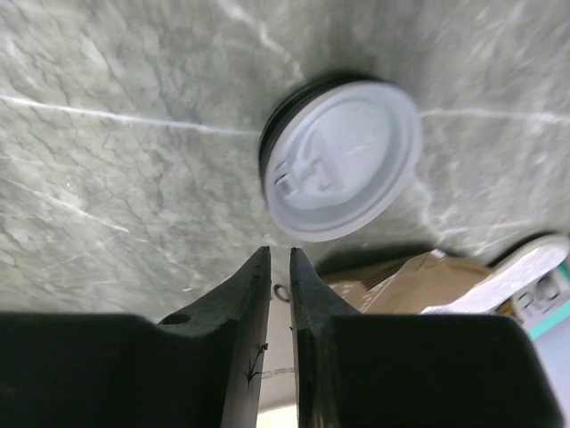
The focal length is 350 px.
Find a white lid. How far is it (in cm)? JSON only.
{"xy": [343, 158], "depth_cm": 19.8}
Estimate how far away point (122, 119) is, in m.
0.170
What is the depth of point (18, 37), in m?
0.136
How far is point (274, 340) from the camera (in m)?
0.241
